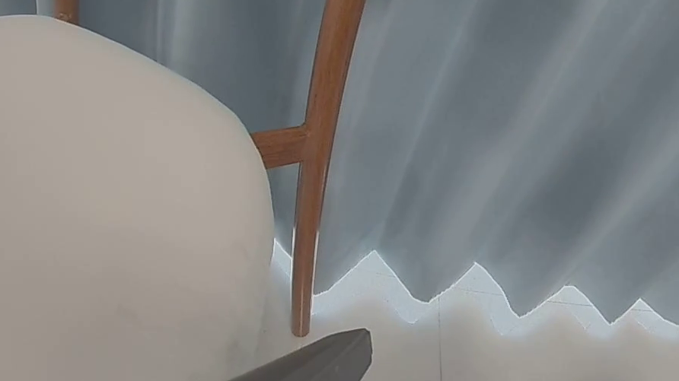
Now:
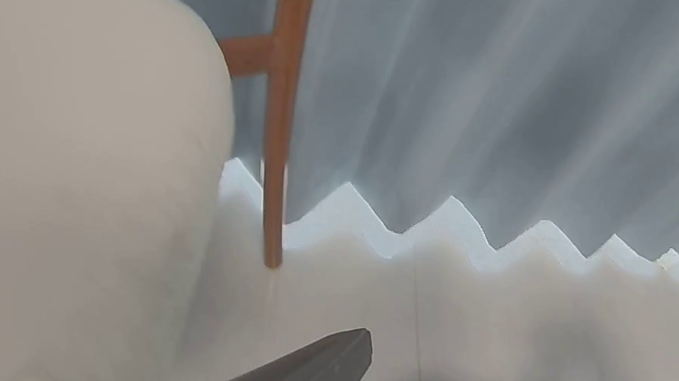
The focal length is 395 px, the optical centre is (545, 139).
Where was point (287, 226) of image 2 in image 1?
[316, 294]
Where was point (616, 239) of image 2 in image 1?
[640, 303]
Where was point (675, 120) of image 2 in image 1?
out of view
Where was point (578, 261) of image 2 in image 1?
[601, 326]
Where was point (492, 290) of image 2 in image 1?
[516, 357]
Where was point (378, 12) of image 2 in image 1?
[403, 95]
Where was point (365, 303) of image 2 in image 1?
[391, 369]
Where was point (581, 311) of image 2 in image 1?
[606, 375]
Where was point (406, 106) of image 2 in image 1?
[431, 182]
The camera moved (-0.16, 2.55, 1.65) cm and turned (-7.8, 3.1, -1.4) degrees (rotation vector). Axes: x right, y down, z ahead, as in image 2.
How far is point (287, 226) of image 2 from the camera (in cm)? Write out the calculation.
Same point in image 1: (316, 294)
Lens distortion: too large to triangulate
Depth by eye ≈ 53.8 cm
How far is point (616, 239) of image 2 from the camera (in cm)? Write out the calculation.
Same point in image 1: (640, 303)
Lens distortion: too large to triangulate
Depth by eye ≈ 93.7 cm
